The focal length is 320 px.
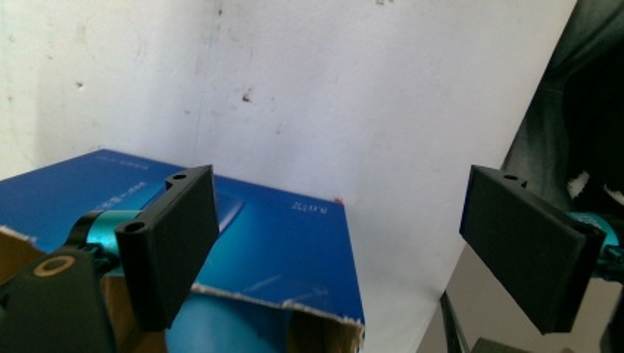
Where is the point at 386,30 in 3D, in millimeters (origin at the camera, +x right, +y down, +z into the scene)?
(65, -129, 279)

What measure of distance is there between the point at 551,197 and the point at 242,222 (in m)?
0.449

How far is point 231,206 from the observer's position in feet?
0.867

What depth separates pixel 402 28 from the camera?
279 mm

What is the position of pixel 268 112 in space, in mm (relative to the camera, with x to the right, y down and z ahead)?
(-41, -61, 303)

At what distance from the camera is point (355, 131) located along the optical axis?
0.308 metres

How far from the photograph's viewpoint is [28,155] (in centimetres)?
32.0

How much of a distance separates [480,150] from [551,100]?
0.215m

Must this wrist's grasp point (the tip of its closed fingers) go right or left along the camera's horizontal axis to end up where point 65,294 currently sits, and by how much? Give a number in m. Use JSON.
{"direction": "left", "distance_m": 0.052}

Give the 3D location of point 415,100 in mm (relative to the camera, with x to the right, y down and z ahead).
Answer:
(97, -71, 298)

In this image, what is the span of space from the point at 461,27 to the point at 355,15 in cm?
9.4

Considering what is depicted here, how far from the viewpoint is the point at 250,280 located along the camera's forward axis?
18.3 centimetres

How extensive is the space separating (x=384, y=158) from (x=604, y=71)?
30.0cm

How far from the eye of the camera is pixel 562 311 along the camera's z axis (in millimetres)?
69

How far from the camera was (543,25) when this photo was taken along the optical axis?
0.277 metres

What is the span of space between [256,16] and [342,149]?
0.141 metres

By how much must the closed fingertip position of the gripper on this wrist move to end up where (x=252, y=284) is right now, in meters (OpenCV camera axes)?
(-0.043, 0.053, 0.066)

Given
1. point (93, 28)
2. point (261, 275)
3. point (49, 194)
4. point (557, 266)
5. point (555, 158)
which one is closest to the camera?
point (557, 266)

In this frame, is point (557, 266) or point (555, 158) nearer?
point (557, 266)

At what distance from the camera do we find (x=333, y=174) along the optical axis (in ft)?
1.057

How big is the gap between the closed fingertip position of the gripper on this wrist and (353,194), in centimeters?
21.9

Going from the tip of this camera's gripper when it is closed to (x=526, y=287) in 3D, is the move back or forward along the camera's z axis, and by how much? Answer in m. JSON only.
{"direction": "back", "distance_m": 0.035}

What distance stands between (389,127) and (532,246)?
0.789 ft

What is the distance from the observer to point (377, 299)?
1.217ft

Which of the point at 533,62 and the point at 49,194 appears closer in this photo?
the point at 49,194

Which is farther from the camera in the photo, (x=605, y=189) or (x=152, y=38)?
(x=605, y=189)

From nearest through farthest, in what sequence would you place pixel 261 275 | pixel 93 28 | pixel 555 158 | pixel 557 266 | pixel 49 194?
1. pixel 557 266
2. pixel 261 275
3. pixel 49 194
4. pixel 93 28
5. pixel 555 158
